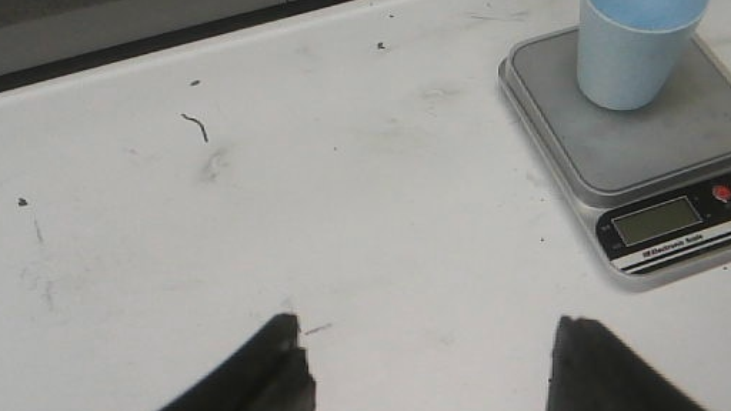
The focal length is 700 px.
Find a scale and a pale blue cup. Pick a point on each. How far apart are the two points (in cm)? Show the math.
Scale: at (676, 186), depth ≈ 45.8 cm
Pale blue cup: at (644, 0), depth ≈ 46.1 cm
Difference across the image ≈ 12.3 cm
Depth difference = 46.1 − 45.8 = 0.3 cm
Total distance = √(difference across the image² + depth difference²) = √(12.3² + 0.3²) = 12.3 cm
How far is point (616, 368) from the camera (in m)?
0.099
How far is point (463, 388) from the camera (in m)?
0.407
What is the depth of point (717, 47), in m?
0.563
